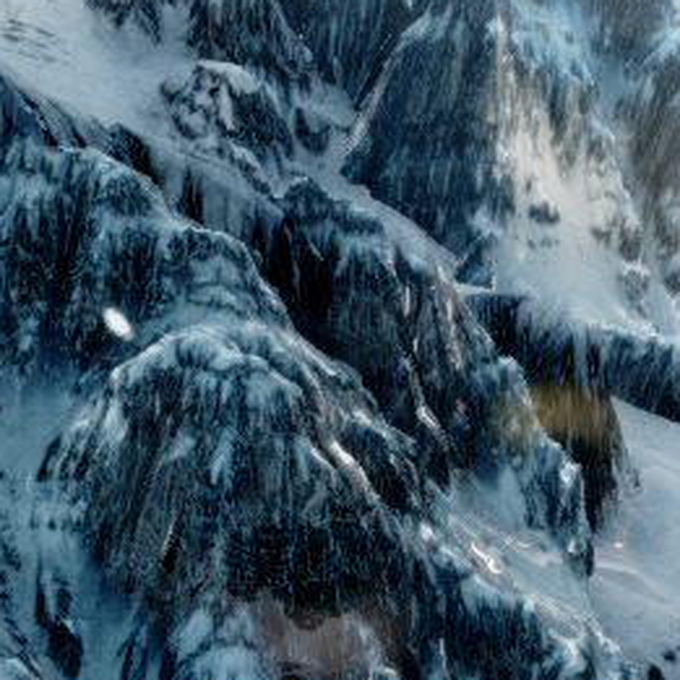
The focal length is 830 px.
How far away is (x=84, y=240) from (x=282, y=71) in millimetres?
13545

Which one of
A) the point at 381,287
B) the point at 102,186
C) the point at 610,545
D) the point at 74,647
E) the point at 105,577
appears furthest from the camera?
the point at 610,545

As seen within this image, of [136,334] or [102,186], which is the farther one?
[102,186]

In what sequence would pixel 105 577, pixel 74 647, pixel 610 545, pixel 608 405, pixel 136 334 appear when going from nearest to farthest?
pixel 74 647 < pixel 105 577 < pixel 136 334 < pixel 610 545 < pixel 608 405

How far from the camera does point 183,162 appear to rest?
25.4 feet

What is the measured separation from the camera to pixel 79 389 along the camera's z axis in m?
5.72

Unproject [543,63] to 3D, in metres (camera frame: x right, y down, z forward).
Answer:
(4.71, -6.01, 19.95)

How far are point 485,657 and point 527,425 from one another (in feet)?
11.8

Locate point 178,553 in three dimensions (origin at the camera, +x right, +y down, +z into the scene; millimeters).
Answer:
(-900, 1231, 4744)

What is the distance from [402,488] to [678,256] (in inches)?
636

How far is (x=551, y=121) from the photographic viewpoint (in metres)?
19.5

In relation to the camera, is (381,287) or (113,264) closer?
(113,264)

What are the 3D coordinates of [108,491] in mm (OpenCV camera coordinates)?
(-1349, 931, 5098)

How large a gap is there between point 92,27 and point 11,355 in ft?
46.4

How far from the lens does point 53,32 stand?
17.7 m

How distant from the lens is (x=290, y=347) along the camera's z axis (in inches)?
240

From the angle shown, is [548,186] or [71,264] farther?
[548,186]

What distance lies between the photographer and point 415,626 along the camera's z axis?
5.33m

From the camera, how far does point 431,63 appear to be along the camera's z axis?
17.8 meters

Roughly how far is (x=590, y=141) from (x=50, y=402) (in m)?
16.8

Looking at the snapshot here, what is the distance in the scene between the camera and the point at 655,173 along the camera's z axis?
2027 cm

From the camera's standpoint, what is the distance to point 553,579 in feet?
23.6

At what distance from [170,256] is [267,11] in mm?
13865
